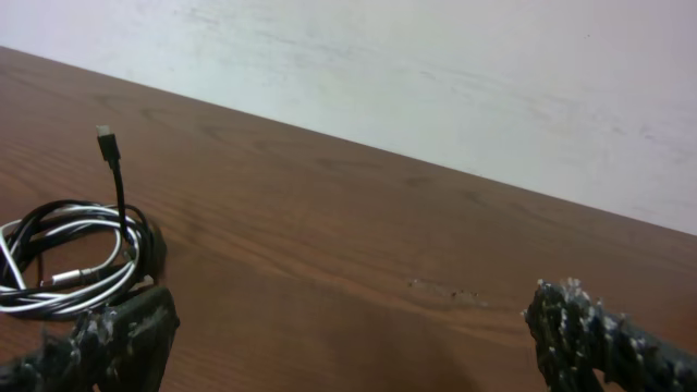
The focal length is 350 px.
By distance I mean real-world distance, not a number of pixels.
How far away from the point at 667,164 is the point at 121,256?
2.418 feet

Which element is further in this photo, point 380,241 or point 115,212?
point 380,241

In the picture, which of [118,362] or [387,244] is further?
[387,244]

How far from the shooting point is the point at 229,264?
331mm

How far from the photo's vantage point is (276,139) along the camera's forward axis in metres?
0.578

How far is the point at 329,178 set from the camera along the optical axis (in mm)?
506

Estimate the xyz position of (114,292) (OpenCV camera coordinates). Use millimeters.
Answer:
(-174, 74, 264)

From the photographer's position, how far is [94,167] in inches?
16.48

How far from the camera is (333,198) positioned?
460 millimetres

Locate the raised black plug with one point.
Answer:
(105, 135)

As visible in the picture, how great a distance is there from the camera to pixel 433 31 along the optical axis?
52.3cm

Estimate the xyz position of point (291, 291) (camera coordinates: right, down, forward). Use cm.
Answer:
(-4.9, 8.7, 31.8)

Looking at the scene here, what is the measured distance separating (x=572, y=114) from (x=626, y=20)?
0.133 m

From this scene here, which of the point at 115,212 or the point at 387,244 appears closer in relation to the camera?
the point at 115,212

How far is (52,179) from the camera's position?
0.387 metres

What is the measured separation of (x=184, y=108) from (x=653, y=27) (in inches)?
27.96

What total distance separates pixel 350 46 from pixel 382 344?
44.9 cm

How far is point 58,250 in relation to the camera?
30.5 centimetres
